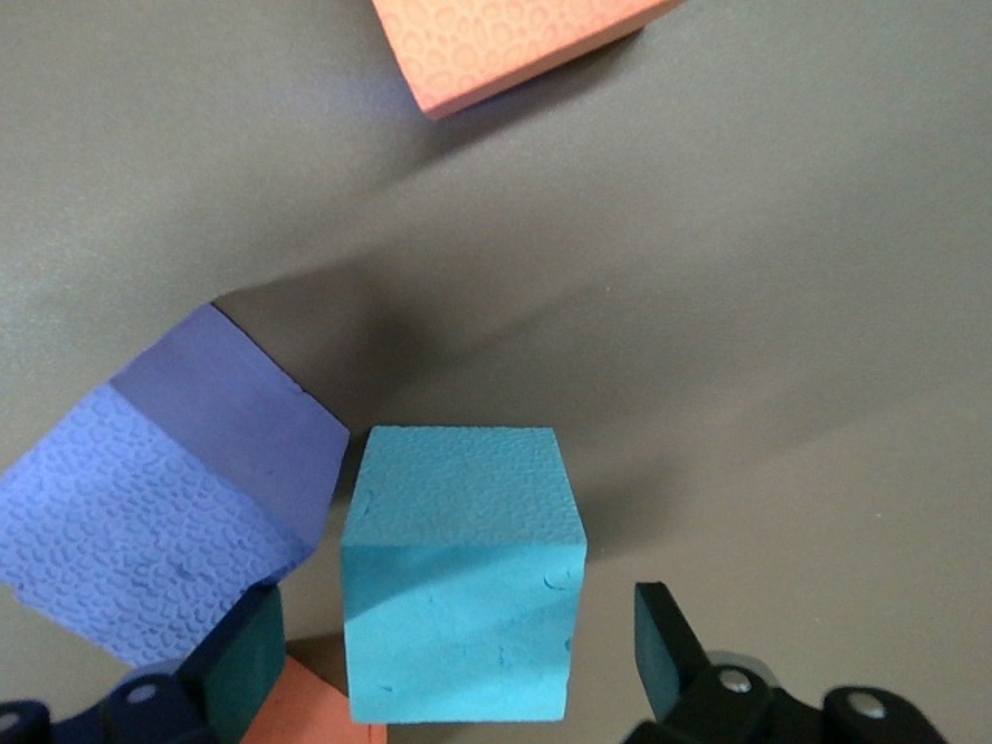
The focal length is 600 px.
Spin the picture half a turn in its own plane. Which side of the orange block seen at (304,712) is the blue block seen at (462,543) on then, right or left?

left

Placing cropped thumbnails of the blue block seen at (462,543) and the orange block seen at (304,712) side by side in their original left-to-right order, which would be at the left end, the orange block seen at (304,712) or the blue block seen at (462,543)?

the orange block

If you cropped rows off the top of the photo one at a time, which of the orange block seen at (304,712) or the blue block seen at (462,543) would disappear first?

the blue block

